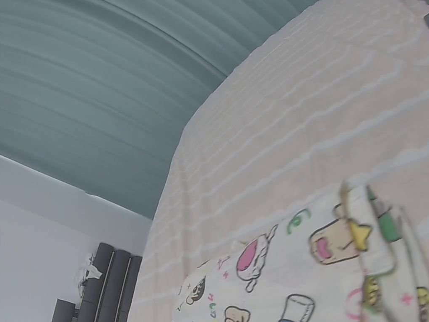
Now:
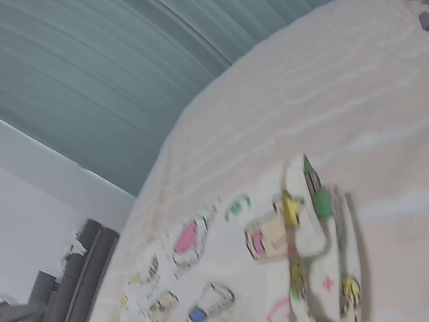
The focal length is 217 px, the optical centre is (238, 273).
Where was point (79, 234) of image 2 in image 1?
[92, 259]
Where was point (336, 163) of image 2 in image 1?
[384, 178]
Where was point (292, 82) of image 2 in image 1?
[308, 92]
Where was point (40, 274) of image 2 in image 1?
[59, 302]
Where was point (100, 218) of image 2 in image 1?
[112, 241]
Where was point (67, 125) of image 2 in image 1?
[69, 154]
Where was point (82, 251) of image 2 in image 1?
[98, 275]
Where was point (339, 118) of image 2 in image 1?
[375, 131]
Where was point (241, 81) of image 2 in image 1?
[247, 93]
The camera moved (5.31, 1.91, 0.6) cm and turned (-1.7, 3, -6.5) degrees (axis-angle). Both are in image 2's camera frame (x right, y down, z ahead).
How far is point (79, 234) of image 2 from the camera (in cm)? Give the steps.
Match in image 1: (92, 259)
Lens distortion: too large to triangulate
Estimated depth ≈ 177.4 cm
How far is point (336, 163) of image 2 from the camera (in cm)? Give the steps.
Match in image 1: (384, 178)
Lens distortion: too large to triangulate
Estimated depth ≈ 17.4 cm
